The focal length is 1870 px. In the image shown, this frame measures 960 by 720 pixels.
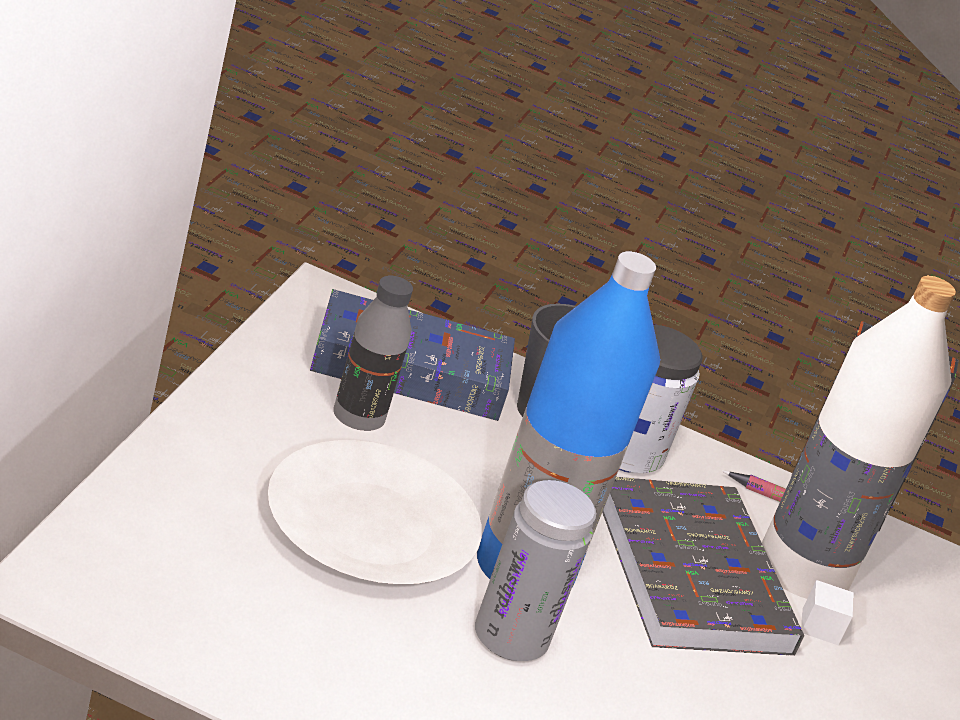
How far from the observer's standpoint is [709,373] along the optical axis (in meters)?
3.78

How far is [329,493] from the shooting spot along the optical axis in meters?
1.60

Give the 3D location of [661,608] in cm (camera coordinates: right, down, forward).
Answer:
(15.1, 20.7, 155.7)

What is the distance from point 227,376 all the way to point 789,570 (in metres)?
0.54

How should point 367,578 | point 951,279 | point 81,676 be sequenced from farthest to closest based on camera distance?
point 951,279, point 367,578, point 81,676

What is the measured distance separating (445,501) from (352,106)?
9.216ft

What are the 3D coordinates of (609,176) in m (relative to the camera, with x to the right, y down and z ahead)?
(0.303, -0.429, 4.379)

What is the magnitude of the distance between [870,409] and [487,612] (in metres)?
0.36

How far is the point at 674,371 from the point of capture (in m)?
1.68

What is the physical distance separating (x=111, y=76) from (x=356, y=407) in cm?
35.9

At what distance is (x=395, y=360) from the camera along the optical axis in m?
1.66

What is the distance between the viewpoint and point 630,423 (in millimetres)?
1478

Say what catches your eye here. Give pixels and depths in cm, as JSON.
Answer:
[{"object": "box", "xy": [430, 358], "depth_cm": 174.7}, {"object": "bottle", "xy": [583, 399], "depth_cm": 145.0}]

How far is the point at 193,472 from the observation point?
158.1 cm

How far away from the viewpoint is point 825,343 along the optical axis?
157.58 inches

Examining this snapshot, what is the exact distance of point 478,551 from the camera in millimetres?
1586

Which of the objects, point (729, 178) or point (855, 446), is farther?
point (729, 178)
